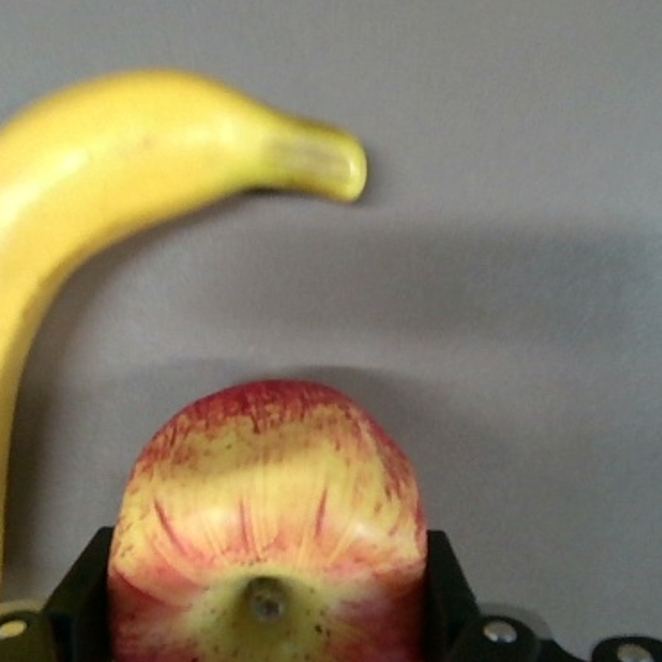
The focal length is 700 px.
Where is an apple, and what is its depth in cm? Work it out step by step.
Position in the image: (267, 566)
Edge pixels: (110, 561), (424, 561)
Span in the image = 424 - 110 = 314 px
True span ≈ 5.9 cm
Distance = focal length · true span / span in the image = 700 · 5.9 / 314 = 13.2 cm
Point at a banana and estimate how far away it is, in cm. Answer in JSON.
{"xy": [117, 154], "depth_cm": 16.0}
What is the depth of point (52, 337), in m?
0.198
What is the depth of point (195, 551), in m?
0.122
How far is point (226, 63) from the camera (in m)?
0.192
